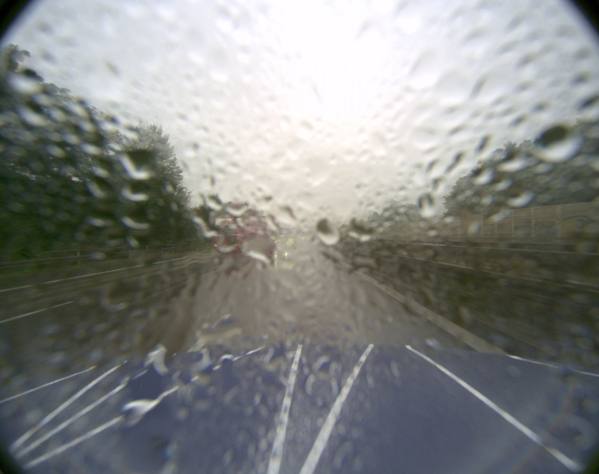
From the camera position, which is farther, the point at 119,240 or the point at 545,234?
the point at 119,240

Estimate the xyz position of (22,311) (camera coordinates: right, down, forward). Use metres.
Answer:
(-6.82, 1.78, 5.17)

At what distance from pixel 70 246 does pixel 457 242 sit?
4312 cm

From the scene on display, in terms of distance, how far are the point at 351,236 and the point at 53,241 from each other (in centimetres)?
2390

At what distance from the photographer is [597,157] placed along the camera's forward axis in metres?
20.5

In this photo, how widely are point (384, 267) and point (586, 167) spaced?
2784 cm

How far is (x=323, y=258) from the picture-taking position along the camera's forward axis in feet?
50.5

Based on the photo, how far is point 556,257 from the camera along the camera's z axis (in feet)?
15.5

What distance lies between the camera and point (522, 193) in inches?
985

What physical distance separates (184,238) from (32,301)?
92.2ft

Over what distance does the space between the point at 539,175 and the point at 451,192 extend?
25070 mm

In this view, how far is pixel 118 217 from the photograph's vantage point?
20.4 metres

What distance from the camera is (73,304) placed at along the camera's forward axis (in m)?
5.66

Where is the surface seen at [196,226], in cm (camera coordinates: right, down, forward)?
(-1590, -192, 3194)

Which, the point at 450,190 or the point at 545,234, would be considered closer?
the point at 545,234

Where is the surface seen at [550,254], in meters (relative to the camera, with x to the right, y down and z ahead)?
(5.65, 0.33, 4.76)

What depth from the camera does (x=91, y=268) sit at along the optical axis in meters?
13.1

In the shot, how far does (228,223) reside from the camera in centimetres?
2245

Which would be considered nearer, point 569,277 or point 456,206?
point 569,277

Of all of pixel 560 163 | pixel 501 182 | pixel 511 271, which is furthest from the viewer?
pixel 501 182

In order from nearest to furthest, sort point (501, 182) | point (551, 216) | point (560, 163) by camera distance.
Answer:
point (551, 216)
point (560, 163)
point (501, 182)

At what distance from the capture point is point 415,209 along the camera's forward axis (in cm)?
6880

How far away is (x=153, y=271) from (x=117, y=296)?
220 inches
